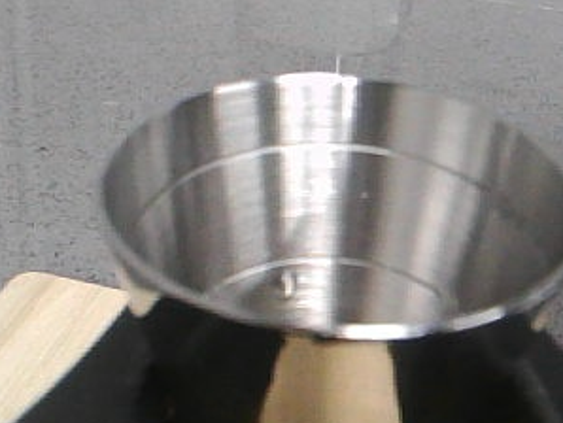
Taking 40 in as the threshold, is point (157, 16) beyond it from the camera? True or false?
False
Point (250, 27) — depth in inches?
26.2 in
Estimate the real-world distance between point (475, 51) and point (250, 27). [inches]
6.4 in
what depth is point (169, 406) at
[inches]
3.9 in
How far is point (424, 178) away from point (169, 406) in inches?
1.5 in
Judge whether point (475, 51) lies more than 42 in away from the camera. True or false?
False
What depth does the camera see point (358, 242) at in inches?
4.5 in
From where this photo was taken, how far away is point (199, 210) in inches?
4.3 in
